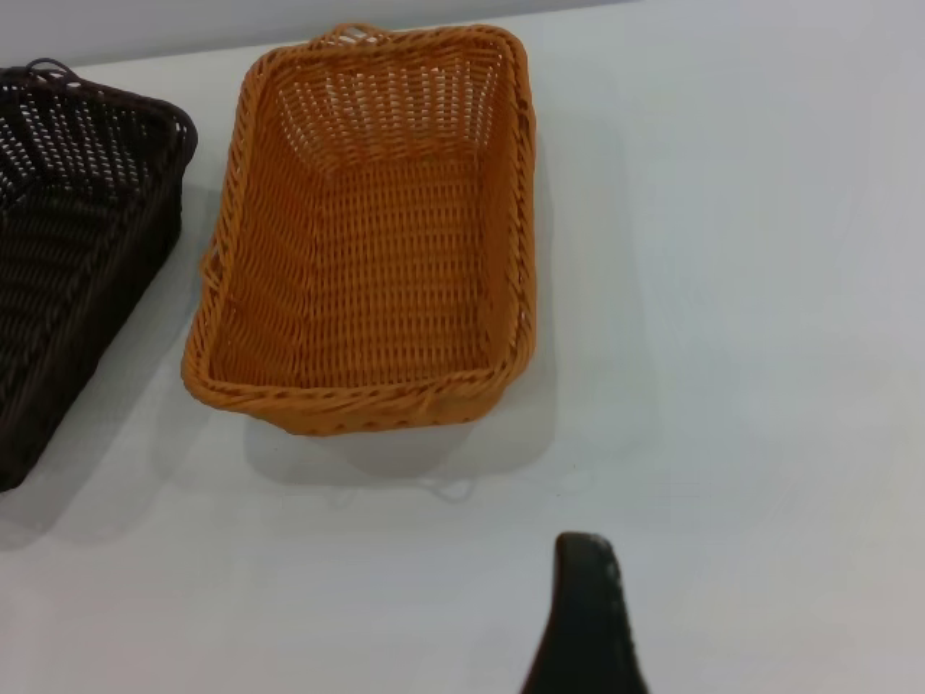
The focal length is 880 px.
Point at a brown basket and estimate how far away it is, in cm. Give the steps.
Location: (367, 304)
Opposite edges: (217, 228), (532, 232)
Size in pixels = √((532 - 217)² + (232 - 228)²) = 315 px
Physical size ≈ 18.4 cm
Depth = focal length × physical size / size in pixels = 880 × 18.4 / 315 = 51.4 cm
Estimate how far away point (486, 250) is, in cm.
56.9
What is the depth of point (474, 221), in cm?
59.3
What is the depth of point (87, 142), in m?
0.627
